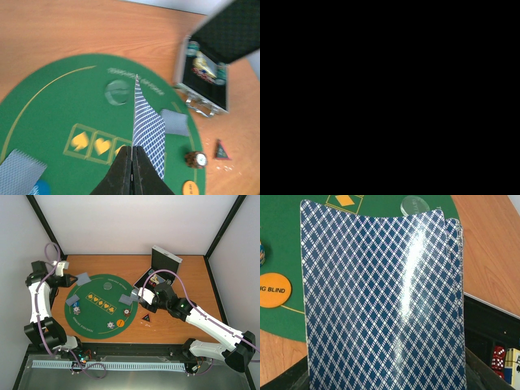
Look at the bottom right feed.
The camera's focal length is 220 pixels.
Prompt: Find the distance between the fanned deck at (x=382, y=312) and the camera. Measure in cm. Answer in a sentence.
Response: I'd say 8 centimeters.

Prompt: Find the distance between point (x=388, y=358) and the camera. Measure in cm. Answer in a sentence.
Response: I'd say 7 centimeters.

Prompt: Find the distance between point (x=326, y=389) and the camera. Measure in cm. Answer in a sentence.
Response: I'd say 7 centimeters.

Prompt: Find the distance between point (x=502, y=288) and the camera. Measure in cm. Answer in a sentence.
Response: I'd say 43 centimeters.

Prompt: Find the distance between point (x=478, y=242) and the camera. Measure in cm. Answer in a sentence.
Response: I'd say 45 centimeters.

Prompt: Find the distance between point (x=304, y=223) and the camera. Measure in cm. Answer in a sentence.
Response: I'd say 7 centimeters.

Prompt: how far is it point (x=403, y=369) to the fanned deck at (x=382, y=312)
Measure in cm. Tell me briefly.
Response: Estimated: 2 centimeters.

